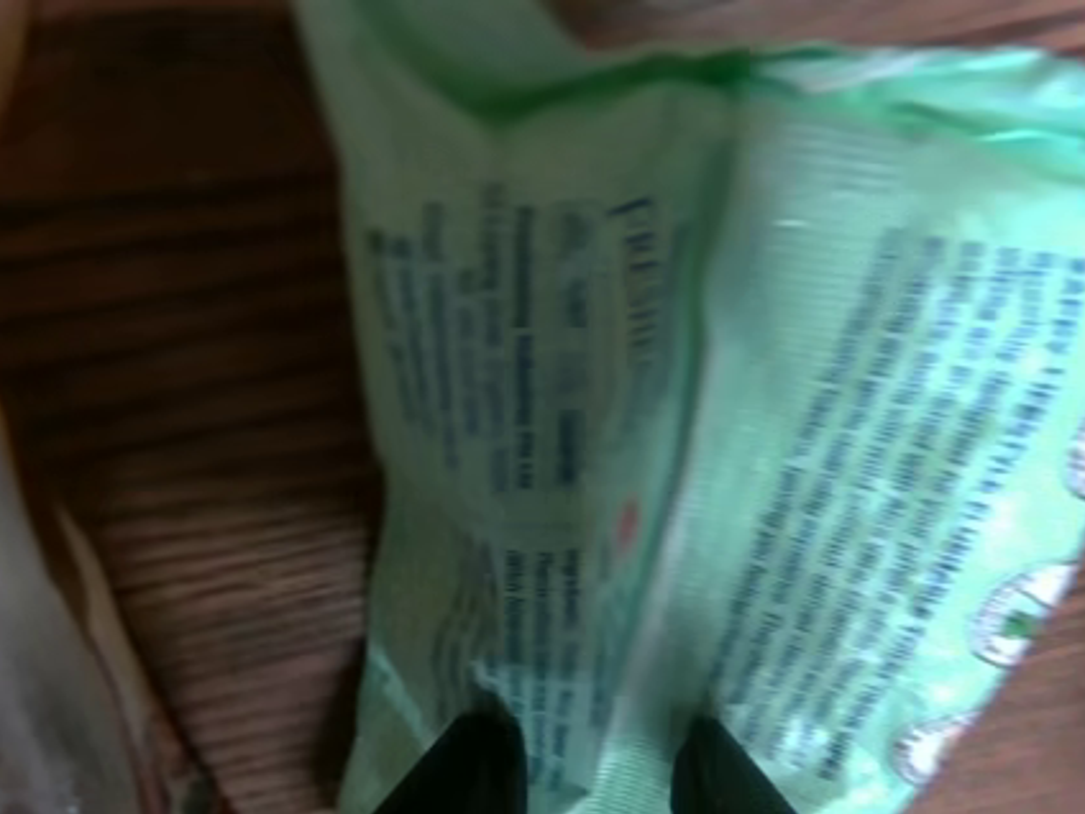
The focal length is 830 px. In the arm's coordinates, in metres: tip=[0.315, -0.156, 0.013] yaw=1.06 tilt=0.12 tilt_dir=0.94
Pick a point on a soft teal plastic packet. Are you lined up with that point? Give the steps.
Soft teal plastic packet: at (781, 290)
Going straight down, the gripper lands at: (580, 756)
Gap right in the image: about 0.017 m
Gap up in the image: about 0.054 m
Image right, in the arm's axes = (cos(yaw), sin(yaw)) = (cos(1.06), sin(1.06)) = (0.489, 0.872)
Image up, in the arm's axes = (-sin(yaw), cos(yaw)) = (-0.872, 0.489)
Move = gap right * image right + gap up * image up = 0.017 * (0.489, 0.872) + 0.054 * (-0.872, 0.489) = (-0.039, 0.041) m
Goal = tip + move = (0.315, -0.156) + (-0.039, 0.041) = (0.276, -0.115) m
Distance to move = sqrt((-0.039)^2 + 0.041^2) = 0.057 m
Lined up (within 0.02 m)? 0.057 >= 0.02, so no
